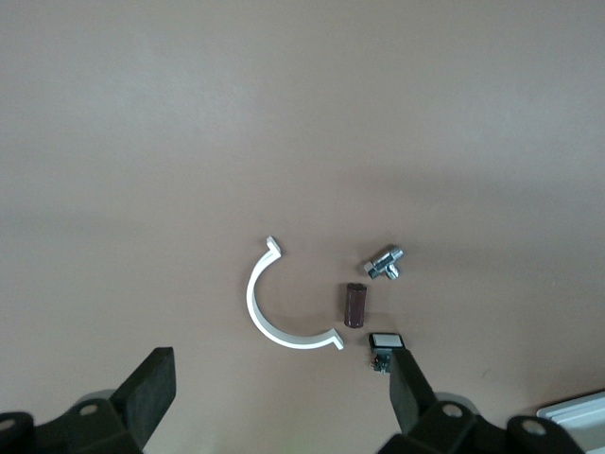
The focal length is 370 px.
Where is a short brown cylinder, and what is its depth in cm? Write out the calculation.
Location: (354, 304)
Edges: (354, 327), (356, 283)
Size in pixels = √((356 − 354)² + (327 − 283)²) = 44 px
Physical size ≈ 6.6 cm
Depth = focal length × physical size ÷ size in pixels = 370 × 6.6 ÷ 44 = 55.5 cm
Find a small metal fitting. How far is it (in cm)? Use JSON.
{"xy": [385, 263], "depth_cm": 52.1}
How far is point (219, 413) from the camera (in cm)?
60.5
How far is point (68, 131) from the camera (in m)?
0.49
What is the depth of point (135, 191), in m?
0.51
